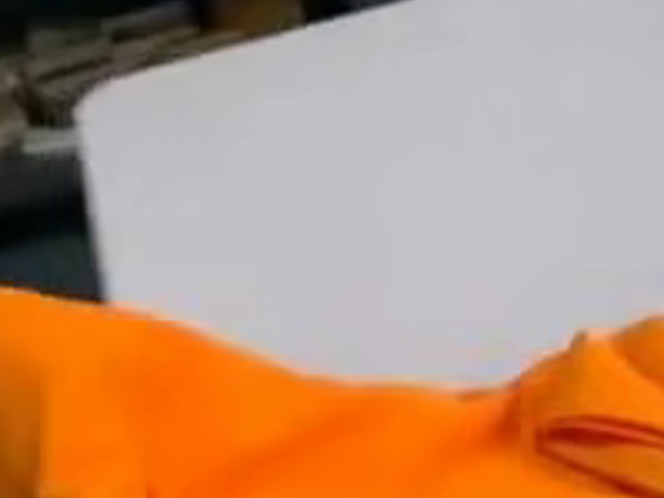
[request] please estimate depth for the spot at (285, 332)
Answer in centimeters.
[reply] 42.6 cm
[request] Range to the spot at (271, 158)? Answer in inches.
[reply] 20.4 in
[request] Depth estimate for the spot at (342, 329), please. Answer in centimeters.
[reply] 42.4 cm
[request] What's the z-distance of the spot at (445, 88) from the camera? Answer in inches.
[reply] 21.4 in
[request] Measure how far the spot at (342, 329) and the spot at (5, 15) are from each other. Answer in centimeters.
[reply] 152.3 cm
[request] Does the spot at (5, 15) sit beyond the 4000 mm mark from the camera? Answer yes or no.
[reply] No
